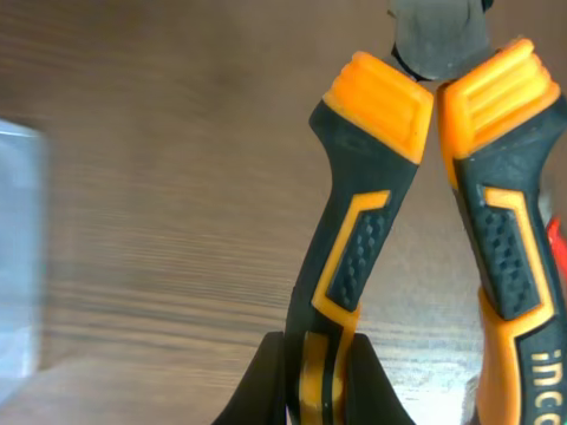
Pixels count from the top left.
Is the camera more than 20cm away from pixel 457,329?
Yep

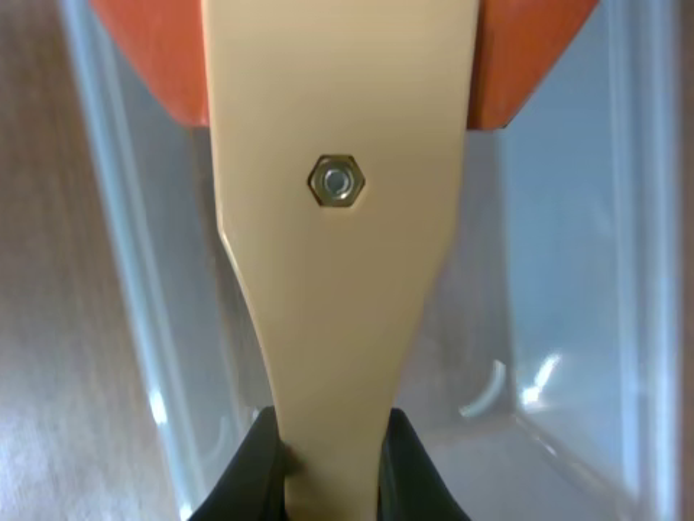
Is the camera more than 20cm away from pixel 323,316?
Nope

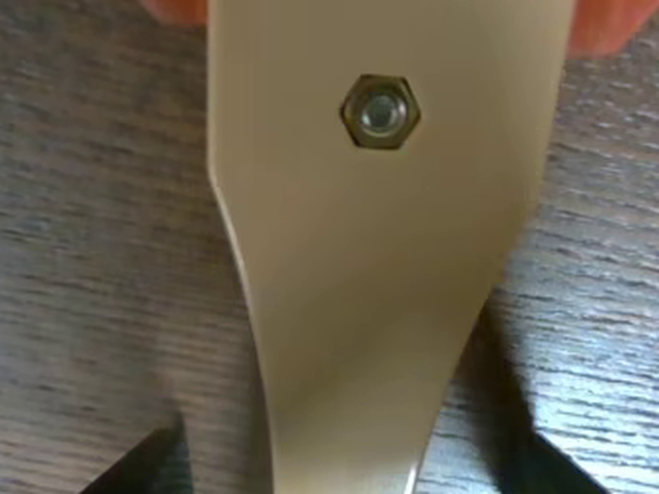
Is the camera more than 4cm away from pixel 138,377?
Yep

